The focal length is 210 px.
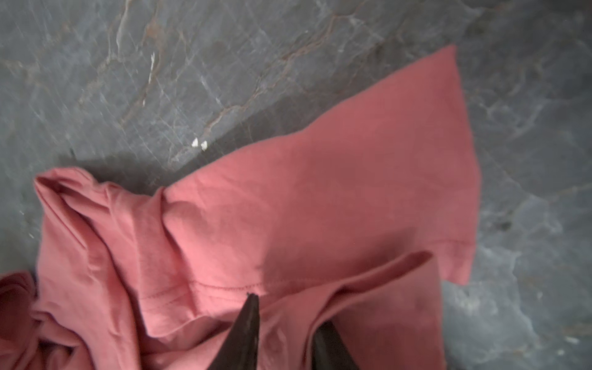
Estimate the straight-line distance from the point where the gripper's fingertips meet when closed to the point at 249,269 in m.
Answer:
0.028

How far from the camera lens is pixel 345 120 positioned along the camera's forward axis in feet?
0.331

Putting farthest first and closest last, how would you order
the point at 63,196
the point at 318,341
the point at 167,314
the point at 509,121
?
the point at 63,196 > the point at 167,314 > the point at 509,121 > the point at 318,341

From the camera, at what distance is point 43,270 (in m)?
0.184

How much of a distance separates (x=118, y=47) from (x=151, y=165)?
79mm

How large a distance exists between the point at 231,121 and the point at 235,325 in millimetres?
100

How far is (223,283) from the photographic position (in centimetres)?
12.0

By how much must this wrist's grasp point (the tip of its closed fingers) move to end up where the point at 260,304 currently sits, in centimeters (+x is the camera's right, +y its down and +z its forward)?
(-1.2, 1.0, 1.8)

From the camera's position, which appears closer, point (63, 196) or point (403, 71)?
point (403, 71)

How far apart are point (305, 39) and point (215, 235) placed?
4.36 inches

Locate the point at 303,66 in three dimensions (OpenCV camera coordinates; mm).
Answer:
(10, -59, 110)

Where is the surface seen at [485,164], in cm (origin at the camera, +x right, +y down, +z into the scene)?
(8.9, -0.9, 9.2)

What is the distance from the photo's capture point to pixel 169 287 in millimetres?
125

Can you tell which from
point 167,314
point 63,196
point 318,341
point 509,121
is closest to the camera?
point 318,341

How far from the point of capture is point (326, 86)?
10.8 centimetres

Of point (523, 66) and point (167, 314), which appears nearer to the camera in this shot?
point (523, 66)

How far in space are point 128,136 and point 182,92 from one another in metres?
0.059

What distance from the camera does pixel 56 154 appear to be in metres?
0.184

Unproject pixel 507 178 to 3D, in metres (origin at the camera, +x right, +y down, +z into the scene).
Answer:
(0.098, -0.003, 0.090)

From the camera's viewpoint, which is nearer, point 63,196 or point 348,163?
point 348,163

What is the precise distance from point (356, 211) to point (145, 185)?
0.492ft

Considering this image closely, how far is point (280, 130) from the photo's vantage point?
0.389 ft

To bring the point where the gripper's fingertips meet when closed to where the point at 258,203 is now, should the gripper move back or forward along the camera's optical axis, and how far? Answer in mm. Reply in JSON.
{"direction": "forward", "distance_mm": 20}

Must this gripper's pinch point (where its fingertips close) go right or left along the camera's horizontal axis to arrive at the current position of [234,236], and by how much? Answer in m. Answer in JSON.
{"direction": "left", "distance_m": 0.027}

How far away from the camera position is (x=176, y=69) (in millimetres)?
134

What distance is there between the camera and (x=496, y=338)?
0.329 ft

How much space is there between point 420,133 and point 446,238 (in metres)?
0.047
